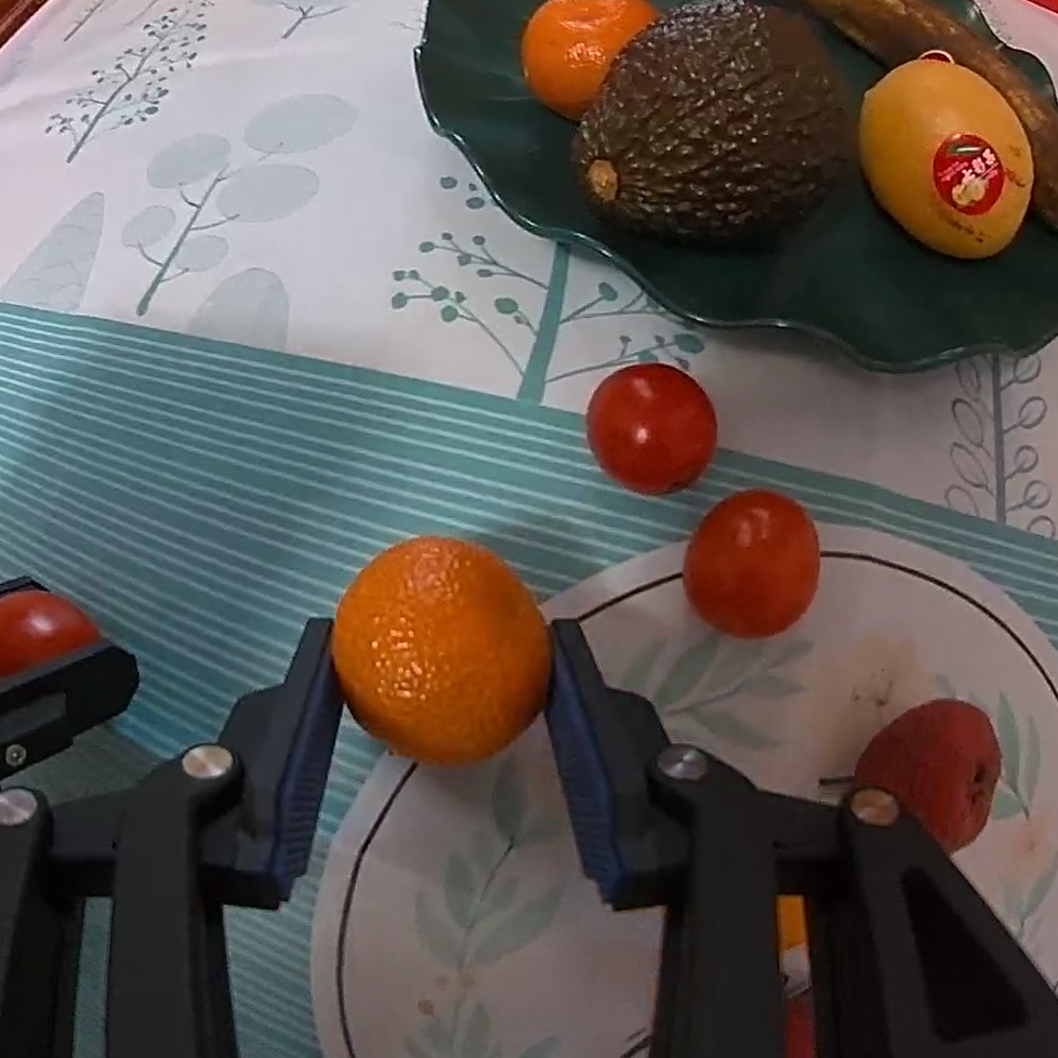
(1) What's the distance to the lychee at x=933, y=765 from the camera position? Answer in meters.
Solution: 0.088m.
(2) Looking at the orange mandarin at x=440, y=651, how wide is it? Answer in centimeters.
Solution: 3.8cm.
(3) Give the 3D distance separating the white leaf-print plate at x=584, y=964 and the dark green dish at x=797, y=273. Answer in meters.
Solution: 0.172m.
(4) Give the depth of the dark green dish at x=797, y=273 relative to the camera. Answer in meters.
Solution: 0.147m.
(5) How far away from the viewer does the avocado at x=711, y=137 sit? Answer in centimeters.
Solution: 11.7cm.
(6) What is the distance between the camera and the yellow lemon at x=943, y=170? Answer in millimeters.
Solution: 115mm.
